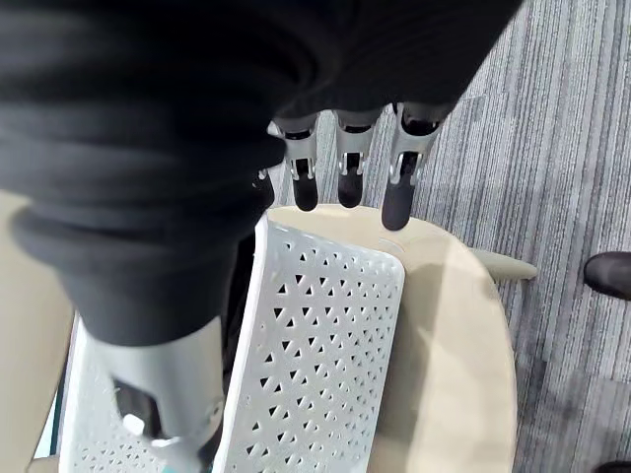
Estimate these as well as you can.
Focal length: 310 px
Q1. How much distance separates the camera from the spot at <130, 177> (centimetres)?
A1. 4.7 cm.

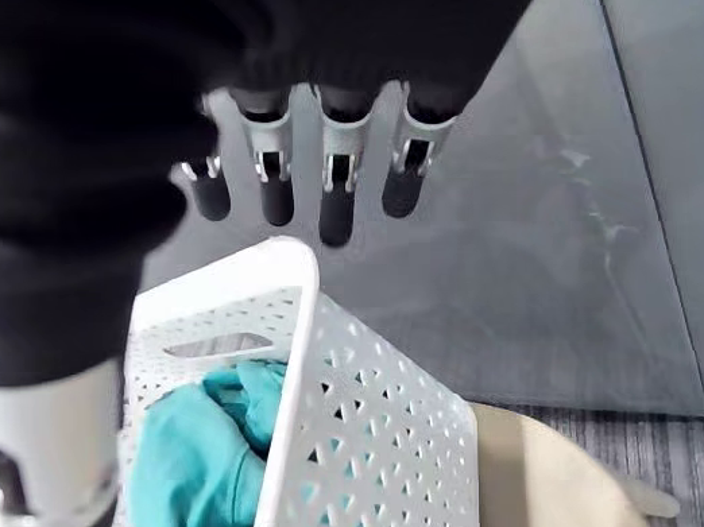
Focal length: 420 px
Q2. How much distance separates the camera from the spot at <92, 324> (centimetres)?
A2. 6.3 cm.

